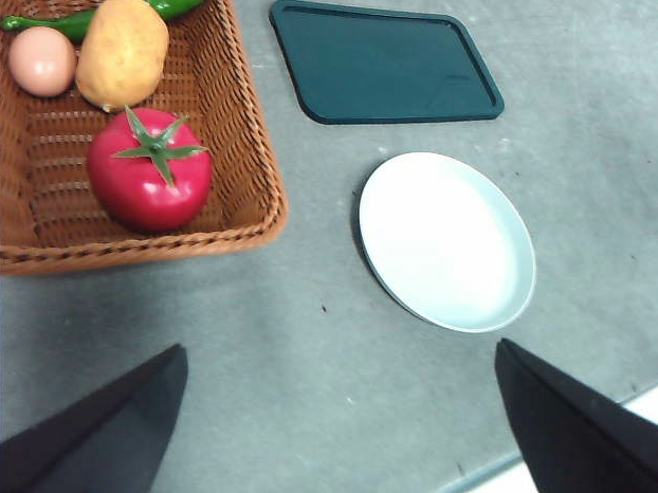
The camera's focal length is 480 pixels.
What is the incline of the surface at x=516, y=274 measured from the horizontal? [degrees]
24
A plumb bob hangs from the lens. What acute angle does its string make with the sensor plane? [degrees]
57
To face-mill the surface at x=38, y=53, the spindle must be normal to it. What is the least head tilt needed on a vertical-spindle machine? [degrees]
20
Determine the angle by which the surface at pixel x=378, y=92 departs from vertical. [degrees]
89
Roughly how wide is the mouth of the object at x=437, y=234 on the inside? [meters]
0.175
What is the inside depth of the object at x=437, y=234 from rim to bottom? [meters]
0.013
